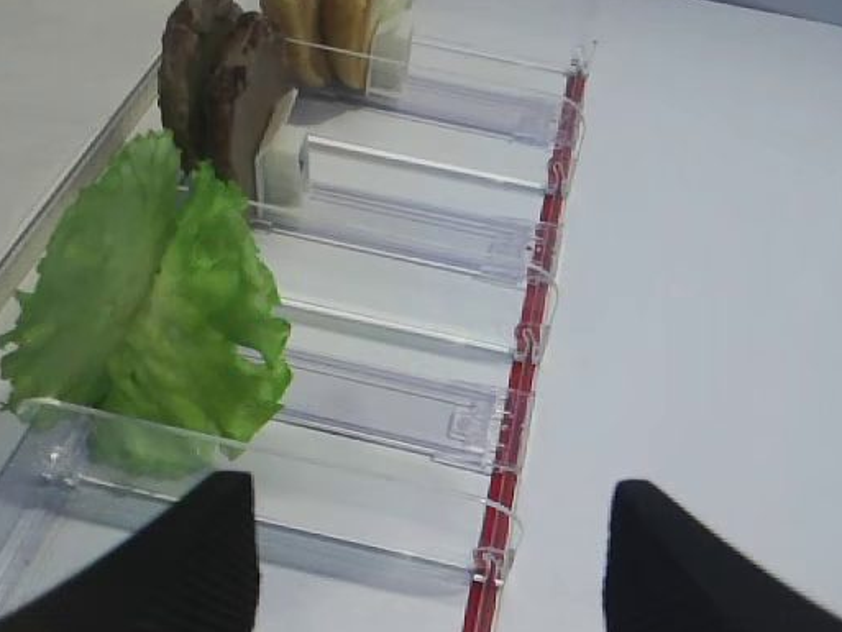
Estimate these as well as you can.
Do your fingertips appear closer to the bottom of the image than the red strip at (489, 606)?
No.
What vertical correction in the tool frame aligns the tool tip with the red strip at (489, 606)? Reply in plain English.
It's 12.6 centimeters down.
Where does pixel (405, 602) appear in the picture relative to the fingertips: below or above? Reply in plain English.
Pixel (405, 602) appears below the fingertips in the picture.
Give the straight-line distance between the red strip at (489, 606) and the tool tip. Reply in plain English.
I'd put it at 18.4 centimeters.
